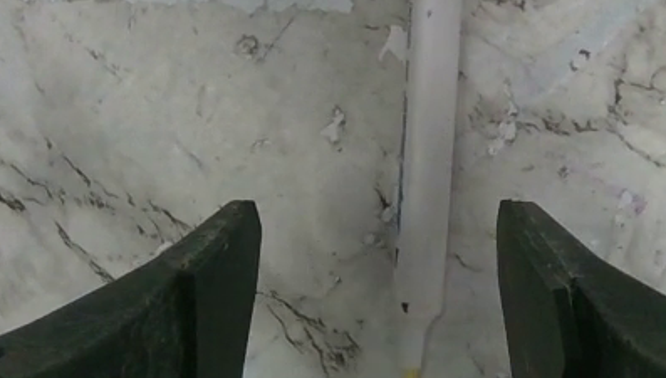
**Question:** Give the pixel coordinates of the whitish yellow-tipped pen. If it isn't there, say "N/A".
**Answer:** (430, 155)

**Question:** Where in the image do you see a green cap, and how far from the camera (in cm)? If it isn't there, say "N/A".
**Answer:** N/A

